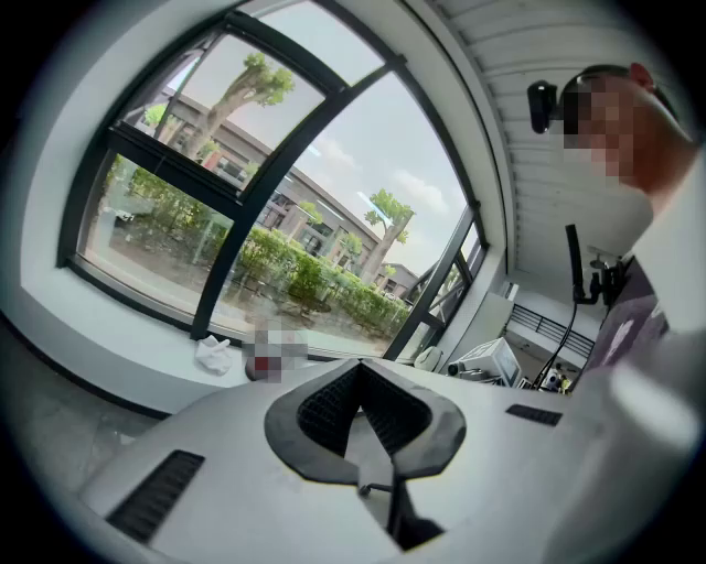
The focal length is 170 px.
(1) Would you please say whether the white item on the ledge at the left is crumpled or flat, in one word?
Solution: Crumpled
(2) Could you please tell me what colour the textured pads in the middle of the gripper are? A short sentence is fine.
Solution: The textured pads are black.
(3) How far does the camera sit from the surface at (417,173), in inches? Just the number.
Solution: 43.1
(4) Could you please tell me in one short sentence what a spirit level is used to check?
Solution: A spirit level checks whether a surface is perfectly horizontal or vertical.
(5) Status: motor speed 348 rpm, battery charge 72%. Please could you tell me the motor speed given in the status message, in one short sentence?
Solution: The motor speed is 348 rpm.
(6) Does the surface at (472,320) lie beyond 110 inches of the camera? Return a boolean.
Solution: False
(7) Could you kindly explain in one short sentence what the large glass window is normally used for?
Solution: It lets in daylight and allows people to see outside.
